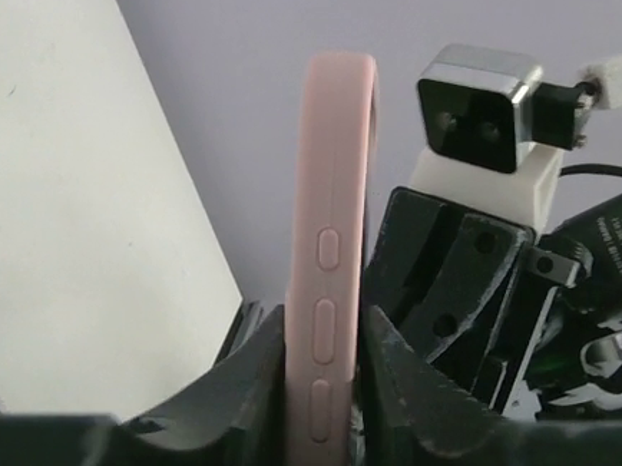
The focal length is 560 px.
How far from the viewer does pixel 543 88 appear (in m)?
0.208

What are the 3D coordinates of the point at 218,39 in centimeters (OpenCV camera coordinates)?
(-12.2, -25.6, 75.6)

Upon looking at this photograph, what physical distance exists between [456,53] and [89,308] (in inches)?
13.73

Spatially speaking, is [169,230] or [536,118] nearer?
[536,118]

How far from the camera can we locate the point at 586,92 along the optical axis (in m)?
0.212

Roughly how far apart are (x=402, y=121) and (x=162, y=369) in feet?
1.474

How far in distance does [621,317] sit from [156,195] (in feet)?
1.552

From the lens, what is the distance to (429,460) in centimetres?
5.0

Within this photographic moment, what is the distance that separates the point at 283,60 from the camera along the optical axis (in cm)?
75.5

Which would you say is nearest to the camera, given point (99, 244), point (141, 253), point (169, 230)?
point (99, 244)

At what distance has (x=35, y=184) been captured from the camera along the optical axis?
429 millimetres

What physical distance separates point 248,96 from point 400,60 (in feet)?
0.689

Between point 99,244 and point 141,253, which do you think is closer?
point 99,244

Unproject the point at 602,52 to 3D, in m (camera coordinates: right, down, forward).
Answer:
(0.363, -0.225, 0.688)

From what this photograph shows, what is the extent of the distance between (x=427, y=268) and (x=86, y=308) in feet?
1.041

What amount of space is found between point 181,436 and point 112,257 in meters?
0.459

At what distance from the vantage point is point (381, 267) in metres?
0.225

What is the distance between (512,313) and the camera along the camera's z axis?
0.714ft

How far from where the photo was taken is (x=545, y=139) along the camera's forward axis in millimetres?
218

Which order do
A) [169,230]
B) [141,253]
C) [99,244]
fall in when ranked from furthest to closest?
[169,230] > [141,253] > [99,244]

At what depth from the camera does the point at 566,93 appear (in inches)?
7.97

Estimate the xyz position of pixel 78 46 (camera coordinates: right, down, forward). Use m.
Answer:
(-0.218, -0.174, 0.537)
